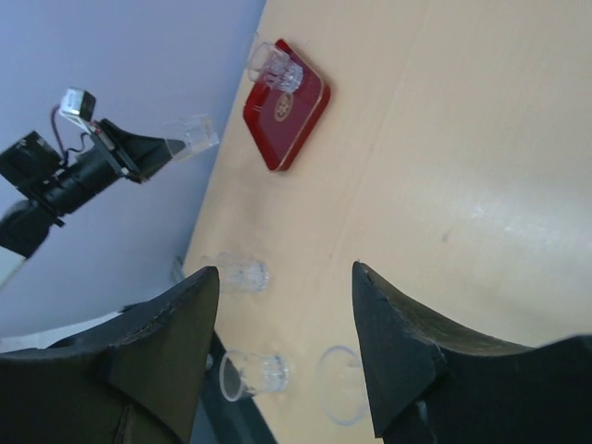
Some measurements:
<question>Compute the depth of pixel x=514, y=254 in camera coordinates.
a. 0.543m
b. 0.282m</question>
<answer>b. 0.282m</answer>
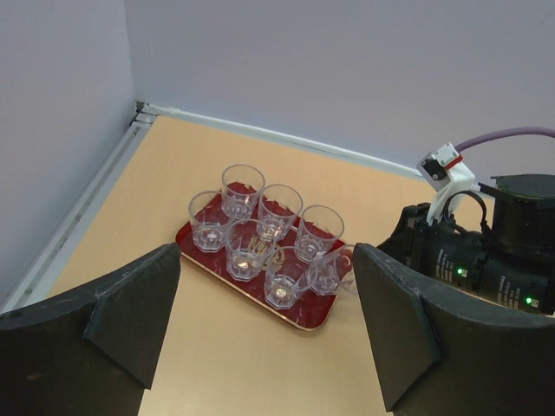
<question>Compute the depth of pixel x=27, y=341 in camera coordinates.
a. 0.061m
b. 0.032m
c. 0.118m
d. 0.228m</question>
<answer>a. 0.061m</answer>
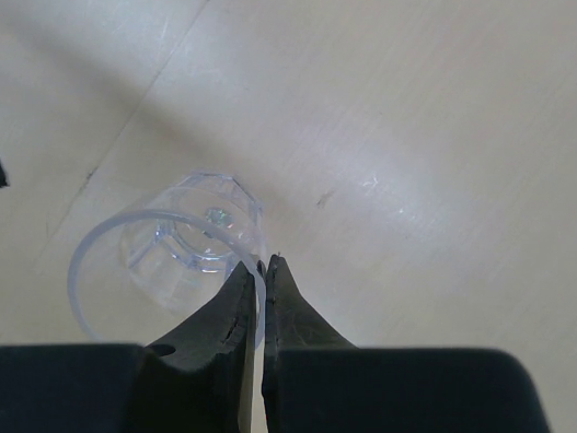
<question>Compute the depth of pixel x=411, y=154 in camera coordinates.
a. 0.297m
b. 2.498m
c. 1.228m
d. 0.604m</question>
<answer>a. 0.297m</answer>
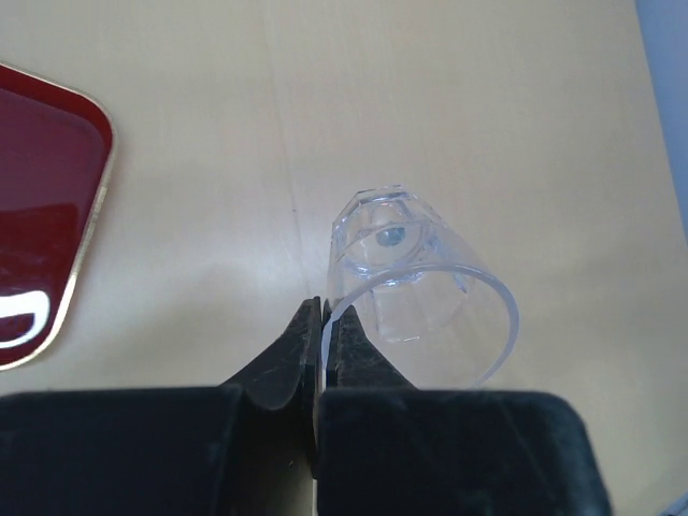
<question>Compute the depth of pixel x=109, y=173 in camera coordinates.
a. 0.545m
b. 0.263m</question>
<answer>b. 0.263m</answer>
